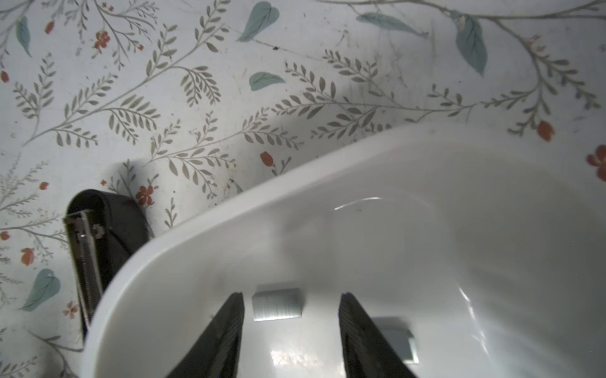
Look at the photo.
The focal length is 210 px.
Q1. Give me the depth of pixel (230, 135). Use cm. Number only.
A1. 13.7

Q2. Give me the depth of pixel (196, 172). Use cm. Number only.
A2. 13.8

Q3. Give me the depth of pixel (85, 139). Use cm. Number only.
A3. 15.0

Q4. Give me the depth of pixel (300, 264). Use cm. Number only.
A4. 12.3

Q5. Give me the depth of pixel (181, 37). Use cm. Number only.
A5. 14.7

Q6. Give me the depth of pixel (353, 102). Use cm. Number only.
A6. 12.9

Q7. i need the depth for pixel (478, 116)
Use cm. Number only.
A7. 12.0

